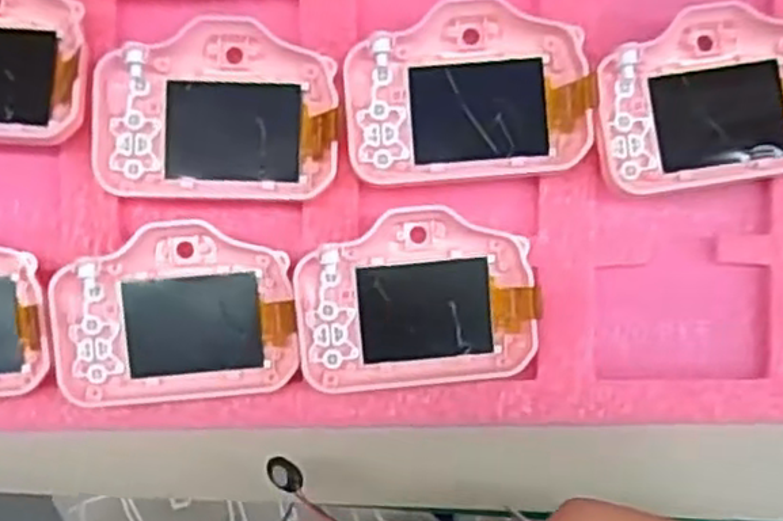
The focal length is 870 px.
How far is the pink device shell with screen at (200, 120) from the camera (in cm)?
30.4
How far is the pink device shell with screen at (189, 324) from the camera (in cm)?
30.7
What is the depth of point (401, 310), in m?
0.301
